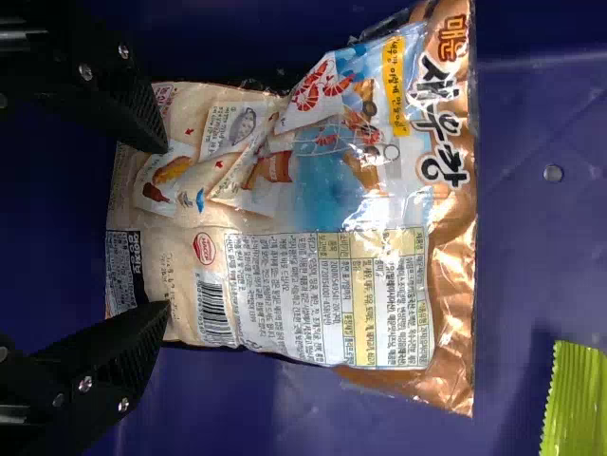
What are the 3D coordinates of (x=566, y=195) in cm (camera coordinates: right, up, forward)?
(12.0, 1.4, 17.1)

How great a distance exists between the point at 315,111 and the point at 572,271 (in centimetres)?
13.6

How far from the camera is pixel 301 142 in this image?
0.512ft

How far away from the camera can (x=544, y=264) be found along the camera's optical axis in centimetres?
17.2

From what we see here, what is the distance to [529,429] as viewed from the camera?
16.9 centimetres

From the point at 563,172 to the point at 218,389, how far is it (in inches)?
8.35

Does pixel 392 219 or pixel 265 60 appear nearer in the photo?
pixel 392 219

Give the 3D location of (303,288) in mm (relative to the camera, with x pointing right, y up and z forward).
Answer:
(-2, -26, 153)

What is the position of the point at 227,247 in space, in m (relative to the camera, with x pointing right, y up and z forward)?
(-0.035, -0.010, 0.165)

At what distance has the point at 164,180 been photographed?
182mm

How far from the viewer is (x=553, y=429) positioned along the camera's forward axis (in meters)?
0.150

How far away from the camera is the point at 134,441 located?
0.747 ft

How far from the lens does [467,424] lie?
0.176m

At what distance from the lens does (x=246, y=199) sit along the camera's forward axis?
162 mm

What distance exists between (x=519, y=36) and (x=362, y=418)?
19.9 cm

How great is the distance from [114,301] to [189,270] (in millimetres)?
59

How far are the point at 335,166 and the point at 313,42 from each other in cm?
7.7

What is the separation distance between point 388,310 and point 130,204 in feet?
0.452

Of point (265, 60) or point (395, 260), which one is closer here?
point (395, 260)

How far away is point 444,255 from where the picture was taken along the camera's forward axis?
0.147 metres
